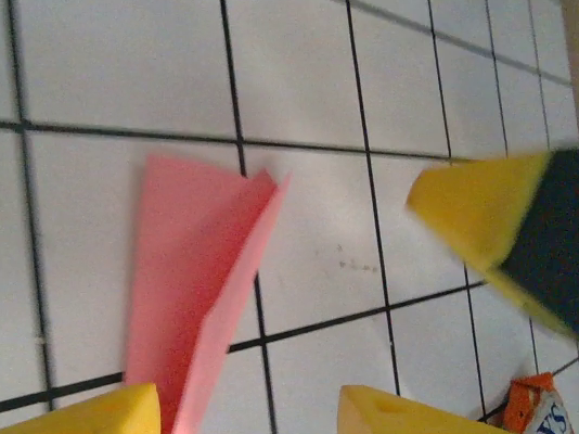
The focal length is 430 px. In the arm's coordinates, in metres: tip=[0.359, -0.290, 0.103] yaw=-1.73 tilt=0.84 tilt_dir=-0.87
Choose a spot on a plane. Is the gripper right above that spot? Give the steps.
Plane: pixel (194, 301)
Going straight down, the gripper lands at: (105, 362)
Gap right in the image ≈ 0.039 m
Gap up in the image ≈ 0.024 m
Image right, in the arm's axes = (cos(yaw), sin(yaw)) = (cos(-1.73), sin(-1.73)) = (-0.159, -0.987)
Image up, in the arm's axes = (-sin(yaw), cos(yaw)) = (0.987, -0.159)
Move = gap right * image right + gap up * image up = 0.039 * (-0.159, -0.987) + 0.024 * (0.987, -0.159) = (0.017, -0.042) m
Target = tip + move = (0.359, -0.290) + (0.017, -0.042) = (0.376, -0.332) m
Distance to move = sqrt(0.017^2 + (-0.042)^2) = 0.045 m
Lined up (within 0.02 m)? 0.045 >= 0.02, so no
